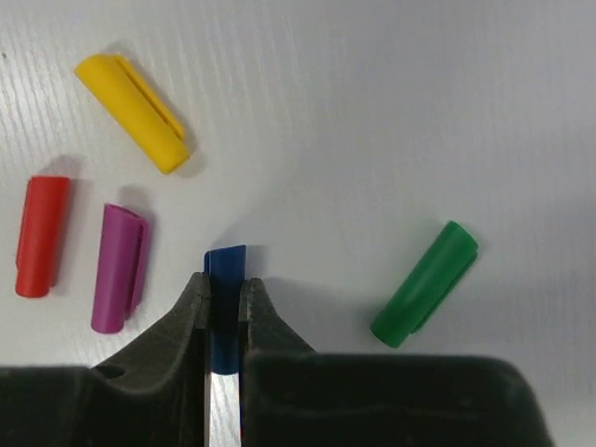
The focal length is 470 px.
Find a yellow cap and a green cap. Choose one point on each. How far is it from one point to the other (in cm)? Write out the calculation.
Yellow cap: at (109, 77), depth ≈ 13.8 cm
Green cap: at (453, 251), depth ≈ 13.6 cm
Gap in the image plane ≈ 11.4 cm
Depth gap = 13.8 − 13.6 = 0.2 cm
Total distance = √(gap in the image plane² + depth gap²) = √(11.4² + 0.2²) = 11.4 cm
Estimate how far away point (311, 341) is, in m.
0.154
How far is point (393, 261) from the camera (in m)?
0.147
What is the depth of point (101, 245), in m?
0.148
